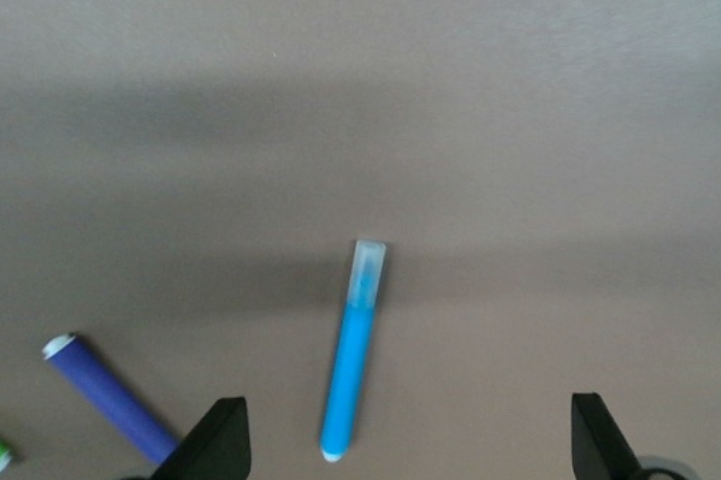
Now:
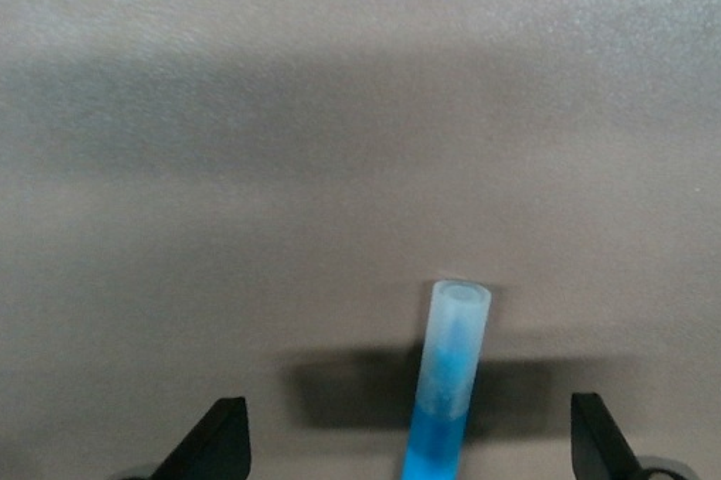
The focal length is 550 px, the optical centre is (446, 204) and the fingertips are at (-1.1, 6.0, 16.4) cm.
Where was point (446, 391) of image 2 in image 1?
[363, 296]
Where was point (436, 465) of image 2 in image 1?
[358, 331]
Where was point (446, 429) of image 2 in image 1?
[364, 313]
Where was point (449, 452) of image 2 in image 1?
[365, 325]
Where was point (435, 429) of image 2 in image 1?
[358, 315]
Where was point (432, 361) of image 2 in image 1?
[355, 281]
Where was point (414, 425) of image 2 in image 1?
[346, 313]
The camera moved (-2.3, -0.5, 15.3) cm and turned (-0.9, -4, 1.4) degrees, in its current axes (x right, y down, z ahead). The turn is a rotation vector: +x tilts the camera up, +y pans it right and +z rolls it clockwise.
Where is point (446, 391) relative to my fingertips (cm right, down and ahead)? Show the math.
In image 1: (363, 296)
Lens distortion: small
Corrected for the turn = (363, 296) rotated by (0.9, 4, -1.4) degrees = (404, 288)
Shift in y = 288 - 391 = -103 px
Pixels from centre = 288 - 204 = 84 px
Depth = (focal length × move down - pixels from centre × move ahead) / shift = (550 × (-0.5) - 84 × 15.3) / (-103) = (-275 - 1285.2) / (-103) = -1560.2 / (-103) = 15.1 cm
Right of the camera = (x - centre x) × depth / focal length = (446 - 446) × 15.1 / 550 = 0.0 cm
Down from the camera = (y - centre y) × depth / focal length = (391 - 204) × 15.1 / 550 = 5.1 cm
From the fingertips = (right, down, depth) - fingertips = (0.0, 5.1, 15.1) - (-1.1, 6.0, 16.4) = (1.1, -0.9, -1.3) cm
Between the fingers? yes
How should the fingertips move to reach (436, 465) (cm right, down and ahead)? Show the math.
In image 1: (358, 331)
Lens distortion: small
Corrected for the turn = (358, 331) rotated by (0.9, 4, -1.4) degrees = (400, 323)
Shift in y = 323 - 465 = -142 px
Pixels from centre = 323 - 204 = 119 px
Depth = (focal length × move down - pixels from centre × move ahead) / shift = (550 × (-0.5) - 119 × 15.3) / (-142) = (-275 - 1820.7) / (-142) = -2095.7 / (-142) = 14.8 cm
Right of the camera = (x - centre x) × depth / focal length = (436 - 446) × 14.8 / 550 = -0.3 cm
Down from the camera = (y - centre y) × depth / focal length = (465 - 204) × 14.8 / 550 = 7.0 cm
From the fingertips = (right, down, depth) - fingertips = (-0.3, 7.0, 14.8) - (-1.1, 6.0, 16.4) = (0.8, 1.0, -1.6) cm
Between the fingers? yes
